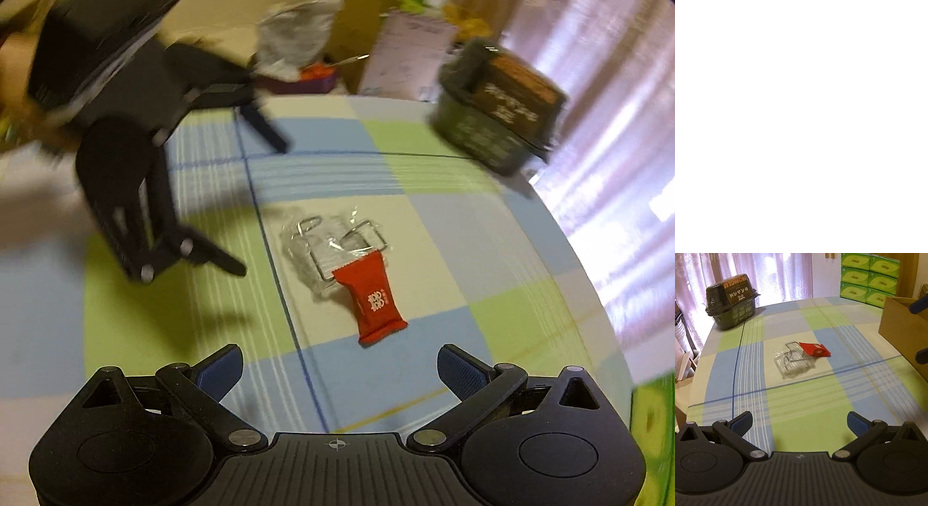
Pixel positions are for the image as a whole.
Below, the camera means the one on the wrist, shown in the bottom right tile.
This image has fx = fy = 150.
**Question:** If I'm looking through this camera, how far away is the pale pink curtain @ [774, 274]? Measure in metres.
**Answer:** 1.104

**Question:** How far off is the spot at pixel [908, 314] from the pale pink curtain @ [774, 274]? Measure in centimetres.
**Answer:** 129.8

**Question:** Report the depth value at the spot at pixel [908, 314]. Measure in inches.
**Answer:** 10.1

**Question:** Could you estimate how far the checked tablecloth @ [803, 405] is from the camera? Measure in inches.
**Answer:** 10.1

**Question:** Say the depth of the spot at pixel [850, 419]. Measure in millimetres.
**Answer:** 127

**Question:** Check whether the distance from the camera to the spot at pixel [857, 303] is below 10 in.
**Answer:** No.

